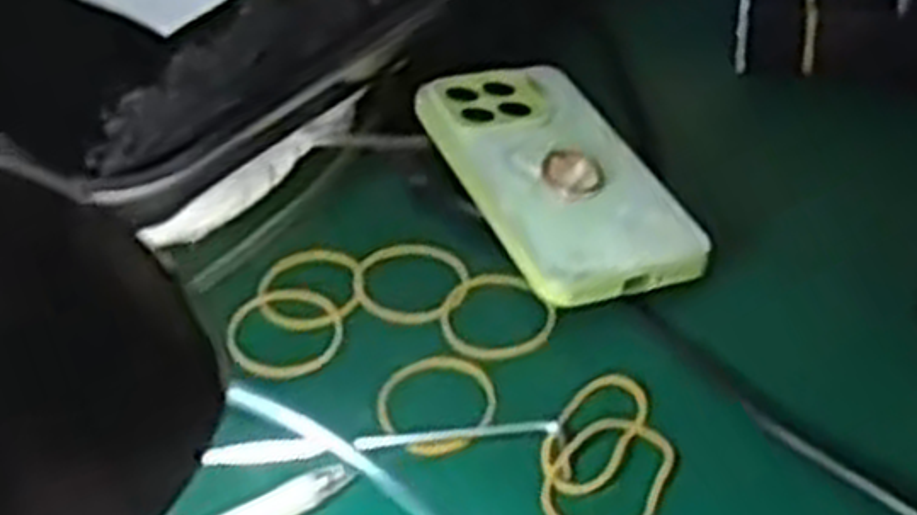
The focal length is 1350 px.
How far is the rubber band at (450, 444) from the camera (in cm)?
48.1
